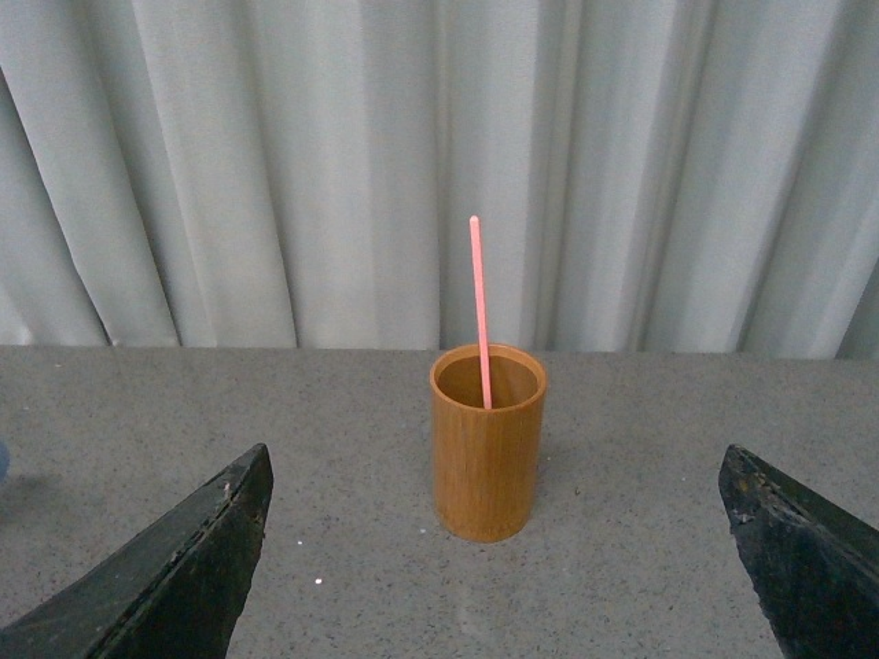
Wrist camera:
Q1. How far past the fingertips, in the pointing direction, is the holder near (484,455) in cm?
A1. 20.2 cm

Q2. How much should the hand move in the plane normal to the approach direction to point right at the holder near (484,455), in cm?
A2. right by 2.1 cm, down by 18.3 cm

